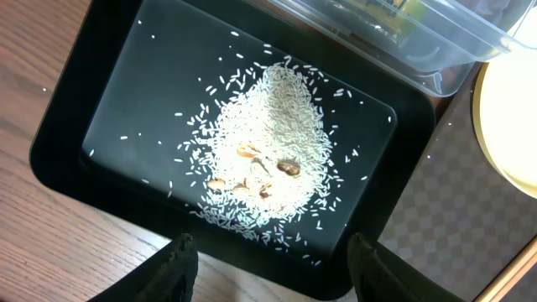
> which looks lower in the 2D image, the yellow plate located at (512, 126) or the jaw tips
the jaw tips
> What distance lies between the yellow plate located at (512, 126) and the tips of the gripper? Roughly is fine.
29 centimeters
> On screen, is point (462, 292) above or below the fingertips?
below
